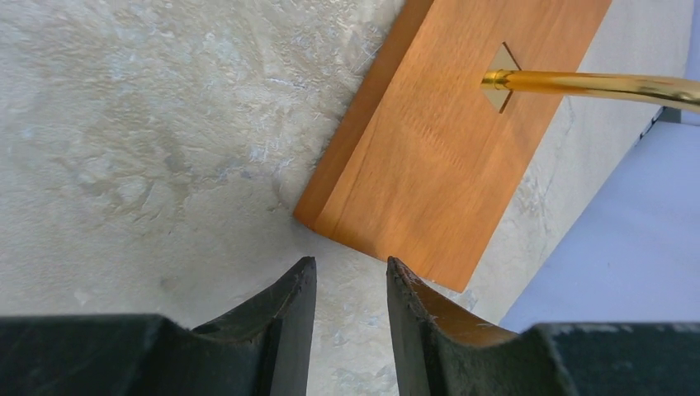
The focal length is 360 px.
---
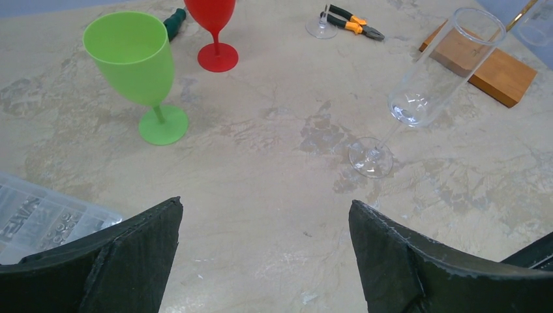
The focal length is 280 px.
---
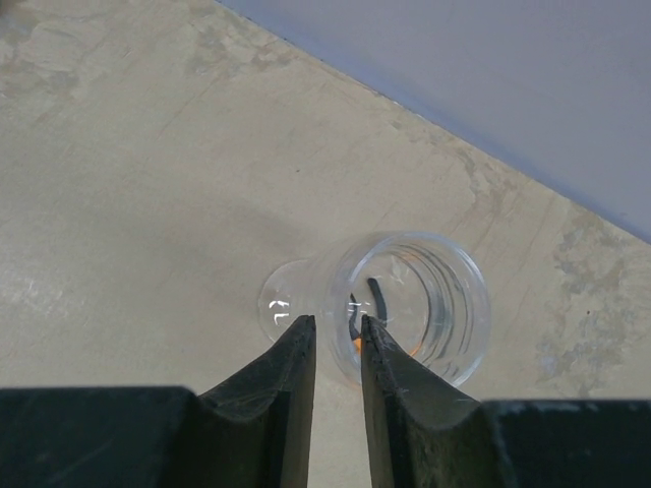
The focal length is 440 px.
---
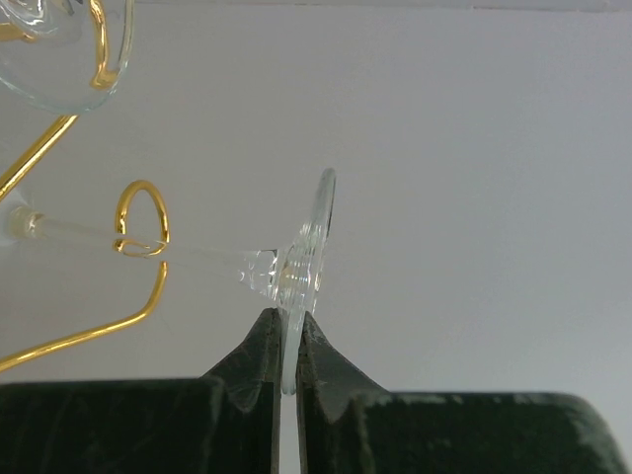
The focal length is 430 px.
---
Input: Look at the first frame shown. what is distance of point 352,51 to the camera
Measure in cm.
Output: 14.6
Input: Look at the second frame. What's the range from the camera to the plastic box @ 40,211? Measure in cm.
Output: 32.4
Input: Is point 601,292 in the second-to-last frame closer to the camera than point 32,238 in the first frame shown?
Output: no
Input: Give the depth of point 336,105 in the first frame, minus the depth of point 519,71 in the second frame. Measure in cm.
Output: -41.6
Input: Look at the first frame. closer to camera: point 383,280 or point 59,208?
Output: point 59,208
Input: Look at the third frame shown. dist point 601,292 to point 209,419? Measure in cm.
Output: 45.0
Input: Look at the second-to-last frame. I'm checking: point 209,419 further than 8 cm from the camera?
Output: no
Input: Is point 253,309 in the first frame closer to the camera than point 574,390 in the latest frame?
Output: yes
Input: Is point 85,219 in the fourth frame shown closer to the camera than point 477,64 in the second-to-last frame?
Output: no
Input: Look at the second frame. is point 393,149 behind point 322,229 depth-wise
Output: yes
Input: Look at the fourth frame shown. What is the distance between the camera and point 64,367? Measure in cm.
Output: 30.5
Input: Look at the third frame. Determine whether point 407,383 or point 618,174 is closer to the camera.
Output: point 407,383
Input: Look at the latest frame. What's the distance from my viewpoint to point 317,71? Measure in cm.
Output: 40.0
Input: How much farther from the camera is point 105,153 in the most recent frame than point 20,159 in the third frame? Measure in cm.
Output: 9.5
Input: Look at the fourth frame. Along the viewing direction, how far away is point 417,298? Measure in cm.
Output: 33.1
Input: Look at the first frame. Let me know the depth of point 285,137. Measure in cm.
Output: 14.0
